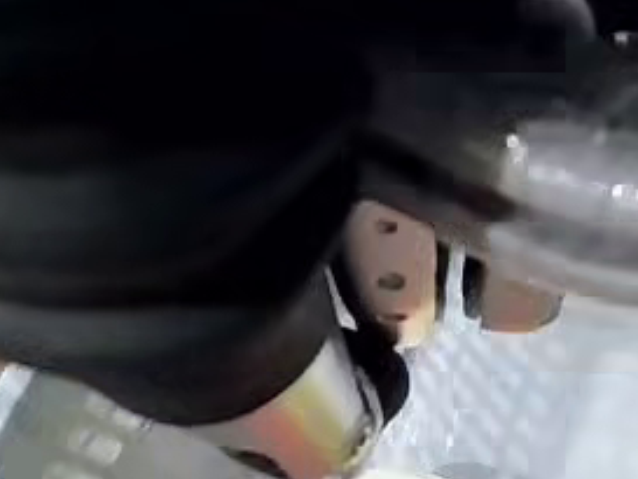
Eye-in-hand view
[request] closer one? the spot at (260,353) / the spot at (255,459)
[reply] the spot at (260,353)
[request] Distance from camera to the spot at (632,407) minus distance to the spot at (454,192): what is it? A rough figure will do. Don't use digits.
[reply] twenty-five centimetres
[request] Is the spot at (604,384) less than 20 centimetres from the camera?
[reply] no
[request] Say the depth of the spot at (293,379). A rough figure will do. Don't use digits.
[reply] eight centimetres
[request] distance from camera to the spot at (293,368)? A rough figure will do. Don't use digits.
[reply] eight centimetres
